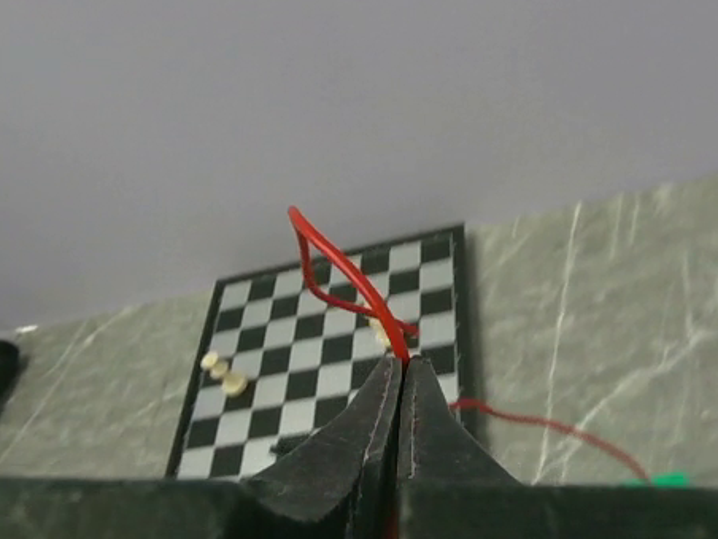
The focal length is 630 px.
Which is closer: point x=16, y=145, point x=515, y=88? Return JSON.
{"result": "point x=515, y=88"}
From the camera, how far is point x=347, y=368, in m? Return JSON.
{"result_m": 0.623}
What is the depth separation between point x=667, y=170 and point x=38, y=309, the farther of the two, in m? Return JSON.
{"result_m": 0.275}
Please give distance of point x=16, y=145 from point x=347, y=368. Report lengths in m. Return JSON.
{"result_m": 0.414}
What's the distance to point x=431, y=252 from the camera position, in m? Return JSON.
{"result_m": 0.682}
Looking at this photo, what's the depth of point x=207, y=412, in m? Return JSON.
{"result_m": 0.659}
